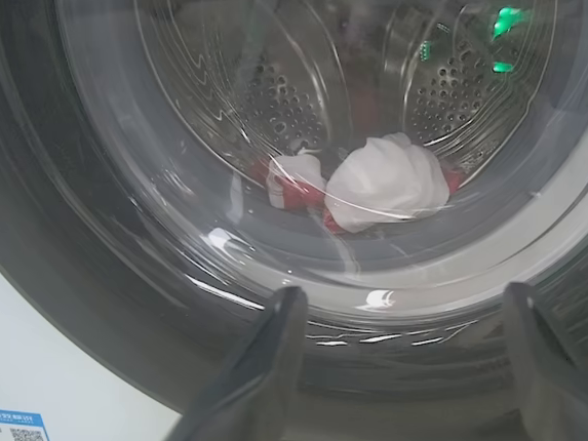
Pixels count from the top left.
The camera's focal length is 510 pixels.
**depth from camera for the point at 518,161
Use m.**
About 0.319 metres.

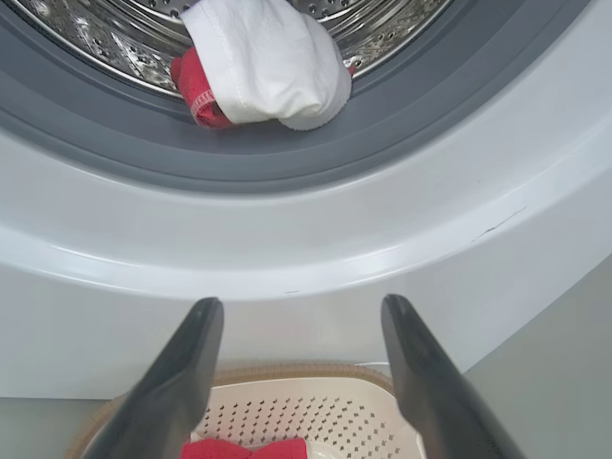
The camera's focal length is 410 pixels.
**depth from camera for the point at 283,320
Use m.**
About 0.301 metres.

